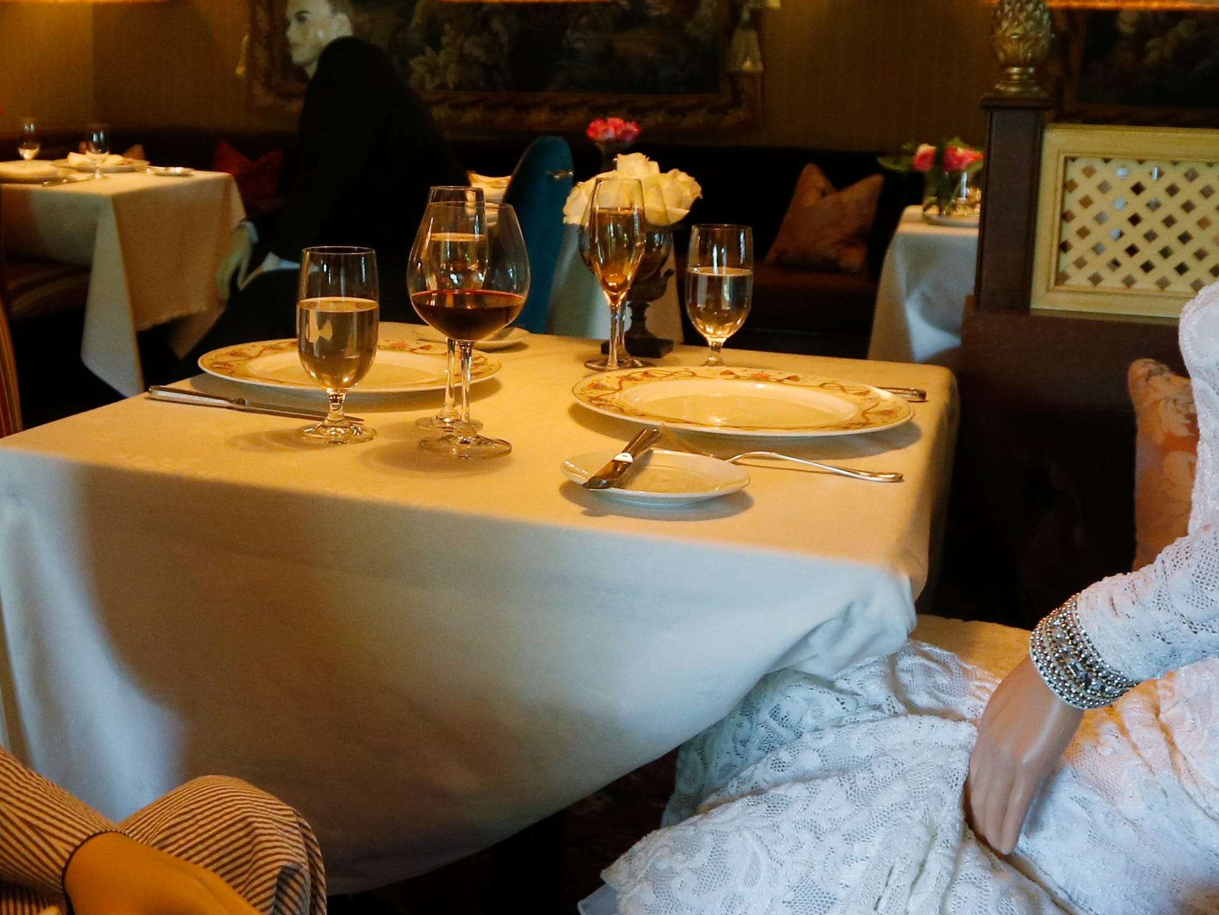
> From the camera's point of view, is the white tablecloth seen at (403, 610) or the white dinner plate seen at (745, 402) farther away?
The white dinner plate
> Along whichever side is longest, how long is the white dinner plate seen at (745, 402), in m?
About 0.326 m
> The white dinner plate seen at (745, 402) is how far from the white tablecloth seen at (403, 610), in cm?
About 45.2 cm
